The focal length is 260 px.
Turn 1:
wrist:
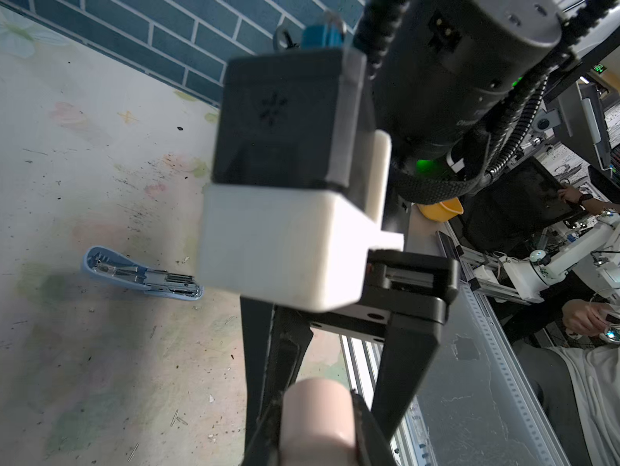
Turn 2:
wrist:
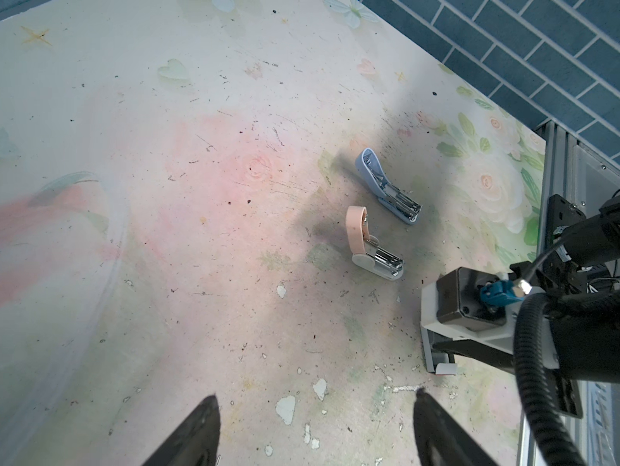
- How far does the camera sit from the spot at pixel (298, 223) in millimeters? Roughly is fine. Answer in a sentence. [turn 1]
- Along the camera's viewing axis, the spot at pixel (298, 223) is 44 millimeters out.
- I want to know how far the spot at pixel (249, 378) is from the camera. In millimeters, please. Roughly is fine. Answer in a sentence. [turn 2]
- The range from the camera to the spot at pixel (249, 378) is 225 millimeters.
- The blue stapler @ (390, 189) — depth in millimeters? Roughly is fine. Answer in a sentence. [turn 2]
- In camera coordinates, the blue stapler @ (390, 189) has a depth of 340 millimeters.
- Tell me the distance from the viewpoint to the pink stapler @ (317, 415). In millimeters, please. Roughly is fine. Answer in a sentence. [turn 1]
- The camera is separated from the pink stapler @ (317, 415) by 70 millimeters.
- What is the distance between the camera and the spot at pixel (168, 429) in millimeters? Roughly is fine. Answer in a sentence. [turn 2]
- Measured from the camera, the spot at pixel (168, 429) is 197 millimeters away.
